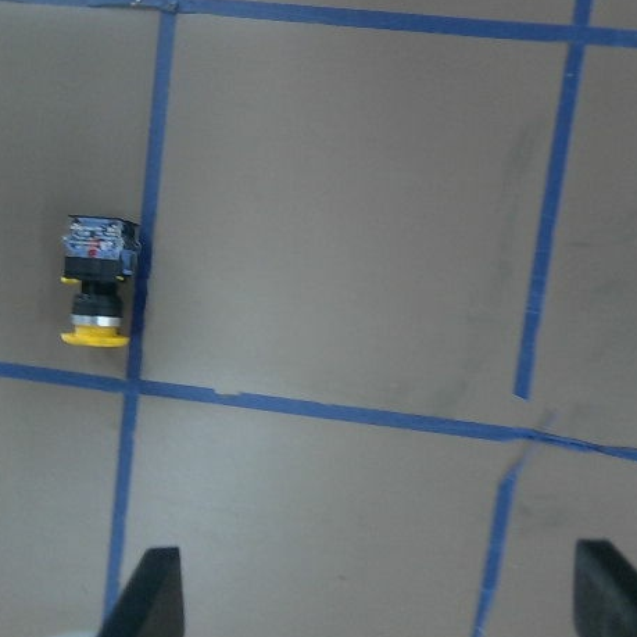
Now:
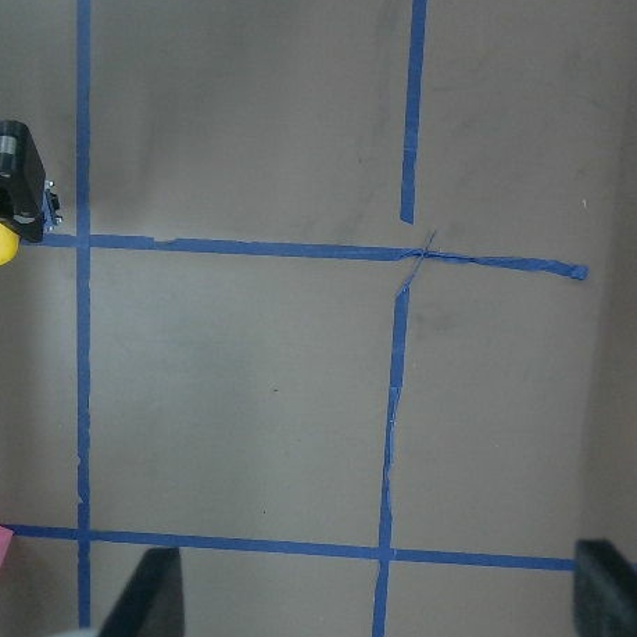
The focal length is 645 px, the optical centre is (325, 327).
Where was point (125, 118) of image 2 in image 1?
[192, 249]
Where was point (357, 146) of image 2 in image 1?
[468, 303]
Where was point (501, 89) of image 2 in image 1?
out of view
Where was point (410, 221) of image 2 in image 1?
[525, 396]
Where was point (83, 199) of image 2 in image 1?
[135, 337]
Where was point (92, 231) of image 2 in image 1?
[143, 376]
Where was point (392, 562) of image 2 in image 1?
out of view
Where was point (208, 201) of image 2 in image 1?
[283, 353]
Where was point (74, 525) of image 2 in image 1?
out of view
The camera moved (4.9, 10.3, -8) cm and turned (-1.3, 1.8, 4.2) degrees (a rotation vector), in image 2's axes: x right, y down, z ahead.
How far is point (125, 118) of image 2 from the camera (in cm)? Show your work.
Match in image 1: (192, 249)
Lens distortion: small
With the camera's turn undone = (192, 249) rotated by (1.3, -1.8, -4.2) degrees = (164, 244)
Disparity in y = 244 − 118 = 126 px
Pixels from centre = 244 − 327 = -83 px
Depth = (focal length × move down − pixels from centre × move ahead) / disparity = (645 × 10.3 − (-83) × (-8)) / 126 = (6643.5 − 664) / 126 = 5979.5 / 126 = 47.5 cm
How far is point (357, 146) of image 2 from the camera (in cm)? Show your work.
Match in image 1: (468, 303)
Lens distortion: small
With the camera's turn undone = (468, 303) rotated by (1.3, -1.8, -4.2) degrees = (444, 279)
Disparity in y = 279 − 146 = 133 px
Pixels from centre = 279 − 327 = -48 px
Depth = (focal length × move down − pixels from centre × move ahead) / disparity = (645 × 10.3 − (-48) × (-8)) / 133 = (6643.5 − 384) / 133 = 6259.5 / 133 = 47.1 cm
